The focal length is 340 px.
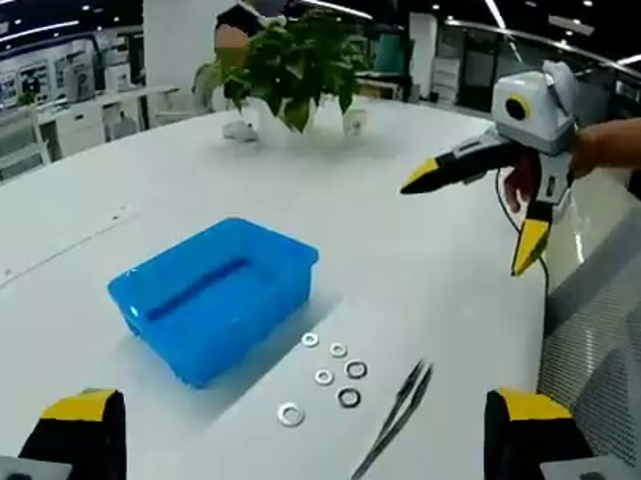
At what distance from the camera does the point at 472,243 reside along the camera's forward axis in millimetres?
444

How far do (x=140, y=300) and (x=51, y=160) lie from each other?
2.546m

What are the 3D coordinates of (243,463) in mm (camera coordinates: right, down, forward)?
(-50, 149, 183)

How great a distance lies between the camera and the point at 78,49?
3.236 metres

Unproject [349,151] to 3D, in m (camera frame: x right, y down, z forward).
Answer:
(0.072, -0.213, 0.784)

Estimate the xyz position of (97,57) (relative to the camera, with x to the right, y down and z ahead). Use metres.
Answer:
(-3.092, -2.604, 3.423)

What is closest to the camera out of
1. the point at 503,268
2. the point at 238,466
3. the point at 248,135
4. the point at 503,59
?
the point at 238,466

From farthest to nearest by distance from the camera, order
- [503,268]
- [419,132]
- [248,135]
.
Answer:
1. [419,132]
2. [248,135]
3. [503,268]

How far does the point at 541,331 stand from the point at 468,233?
20.5 centimetres

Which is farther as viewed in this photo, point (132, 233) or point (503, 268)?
point (132, 233)

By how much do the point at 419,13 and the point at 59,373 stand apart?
6772 millimetres

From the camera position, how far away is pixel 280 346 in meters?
0.279

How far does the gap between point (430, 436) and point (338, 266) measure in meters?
0.220

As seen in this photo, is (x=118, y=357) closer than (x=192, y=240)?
Yes

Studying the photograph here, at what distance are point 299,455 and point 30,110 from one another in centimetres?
290.5

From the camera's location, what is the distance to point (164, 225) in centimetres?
44.9

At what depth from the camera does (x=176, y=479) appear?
0.539 feet

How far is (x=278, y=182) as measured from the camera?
1.943 ft

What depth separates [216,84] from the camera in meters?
0.638

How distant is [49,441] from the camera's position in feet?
0.183

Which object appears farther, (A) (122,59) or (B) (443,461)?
(A) (122,59)

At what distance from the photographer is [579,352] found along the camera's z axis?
26.3 cm

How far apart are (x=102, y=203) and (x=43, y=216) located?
129 millimetres
